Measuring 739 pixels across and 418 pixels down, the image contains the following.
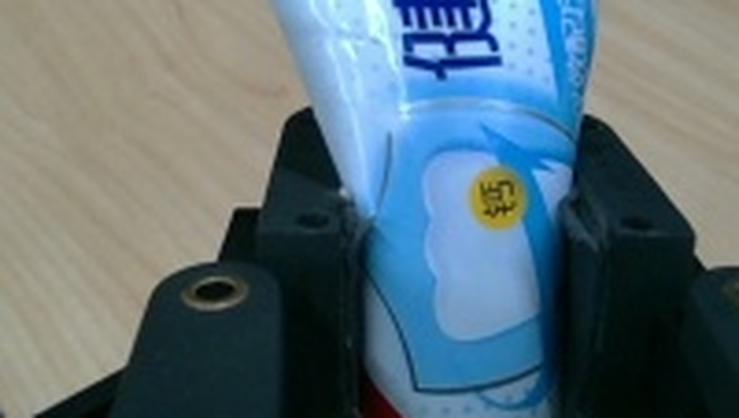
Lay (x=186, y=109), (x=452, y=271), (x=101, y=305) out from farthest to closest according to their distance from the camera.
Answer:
(x=186, y=109), (x=101, y=305), (x=452, y=271)

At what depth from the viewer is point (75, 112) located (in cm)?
37.5

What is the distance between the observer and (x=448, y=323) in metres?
0.084

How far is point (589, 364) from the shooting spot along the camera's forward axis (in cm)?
8.2

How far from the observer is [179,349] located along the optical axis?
0.066 m

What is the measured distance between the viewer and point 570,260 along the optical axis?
8.5cm

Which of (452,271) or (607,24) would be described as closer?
(452,271)

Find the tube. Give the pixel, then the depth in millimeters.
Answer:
(434, 12), 85 millimeters

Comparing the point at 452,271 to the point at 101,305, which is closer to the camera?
the point at 452,271

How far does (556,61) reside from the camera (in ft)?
0.286

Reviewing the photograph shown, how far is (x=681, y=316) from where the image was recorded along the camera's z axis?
76 mm

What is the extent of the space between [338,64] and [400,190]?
1.5 centimetres

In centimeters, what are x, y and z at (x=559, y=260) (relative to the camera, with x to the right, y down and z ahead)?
(2.0, 0.5, 8.7)

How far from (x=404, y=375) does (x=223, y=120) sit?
29.8 cm

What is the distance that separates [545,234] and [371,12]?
3.0cm

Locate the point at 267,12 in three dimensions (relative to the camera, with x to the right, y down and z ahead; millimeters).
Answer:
(-53, -102, 413)

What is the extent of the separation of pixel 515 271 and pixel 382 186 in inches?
0.65

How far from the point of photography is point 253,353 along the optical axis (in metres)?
0.066
